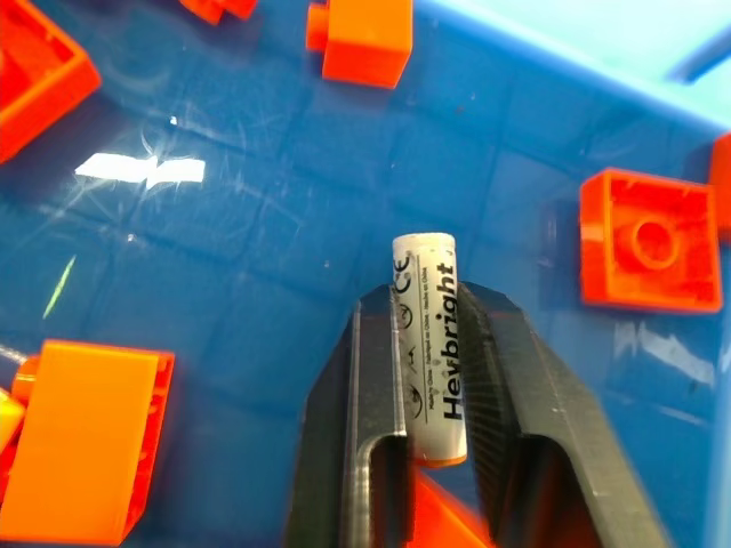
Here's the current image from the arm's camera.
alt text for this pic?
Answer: Gripper holding a Heybright battery over toy bricks
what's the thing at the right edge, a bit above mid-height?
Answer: an orange toy brick, hollow side up
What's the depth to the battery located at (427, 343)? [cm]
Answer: Estimated at 9.4cm.
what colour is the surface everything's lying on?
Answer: The surface is blue.
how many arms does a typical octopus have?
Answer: eight
